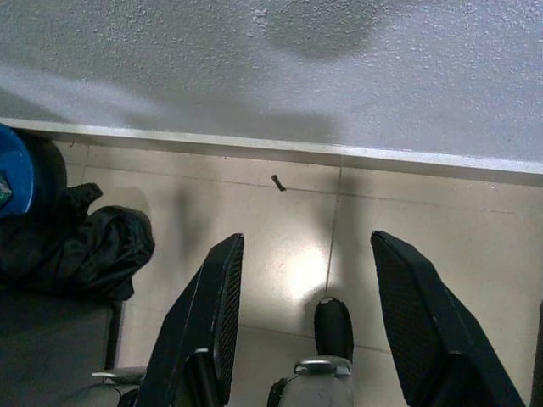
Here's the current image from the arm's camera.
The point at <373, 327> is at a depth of 25.6 inches.
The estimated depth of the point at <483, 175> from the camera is 23.7 inches.
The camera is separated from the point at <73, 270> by 26.7 inches.
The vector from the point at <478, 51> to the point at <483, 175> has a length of 15.8 inches.
